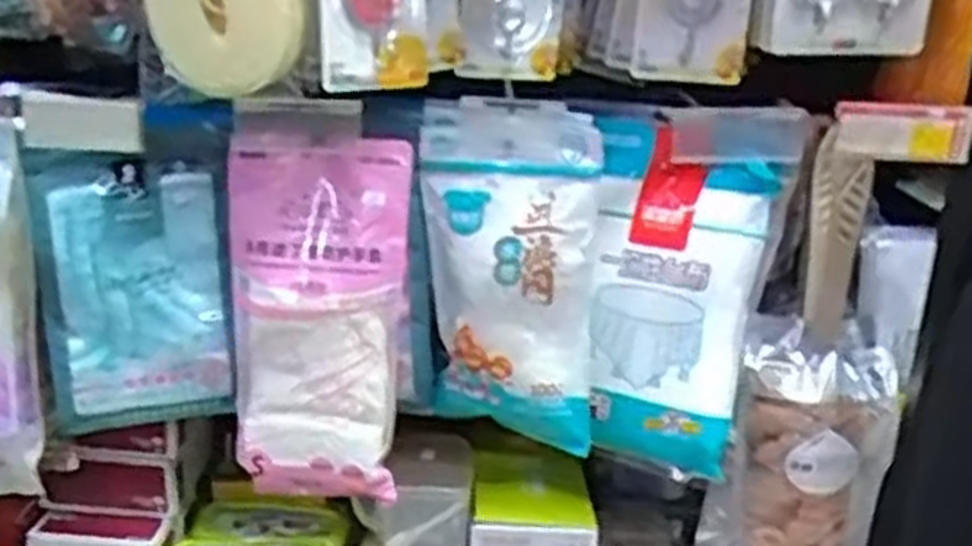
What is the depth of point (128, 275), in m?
0.930
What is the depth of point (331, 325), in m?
0.917
